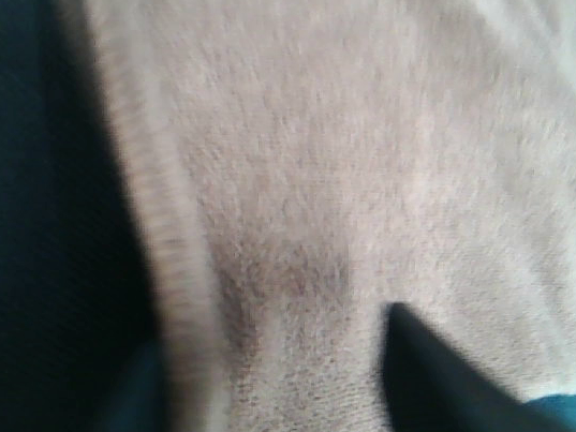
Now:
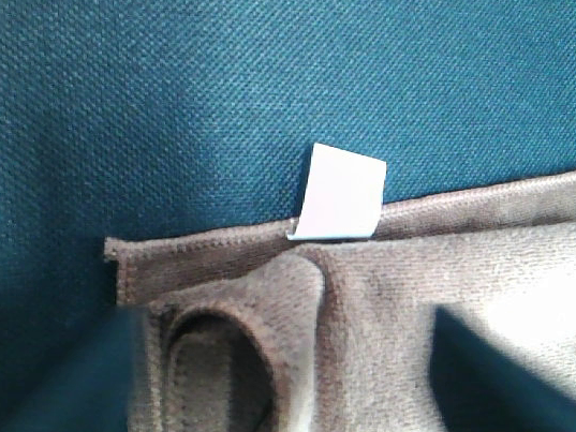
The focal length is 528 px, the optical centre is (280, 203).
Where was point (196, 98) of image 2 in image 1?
out of view
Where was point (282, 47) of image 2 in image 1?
out of view
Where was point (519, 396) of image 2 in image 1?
on the gripper
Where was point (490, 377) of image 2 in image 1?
on the gripper
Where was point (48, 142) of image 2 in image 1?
out of view
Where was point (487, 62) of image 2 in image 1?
out of view
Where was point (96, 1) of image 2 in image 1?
out of view
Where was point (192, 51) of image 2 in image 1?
out of view
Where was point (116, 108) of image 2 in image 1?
out of view
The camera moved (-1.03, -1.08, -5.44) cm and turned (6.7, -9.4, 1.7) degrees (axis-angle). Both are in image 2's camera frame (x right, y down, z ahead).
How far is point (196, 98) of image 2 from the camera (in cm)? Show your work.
Same point in image 1: out of view, so can't triangulate
Depth ≈ 16.3 cm
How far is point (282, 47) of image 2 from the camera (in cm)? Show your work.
Same point in image 1: out of view, so can't triangulate
Depth ≈ 17.5 cm
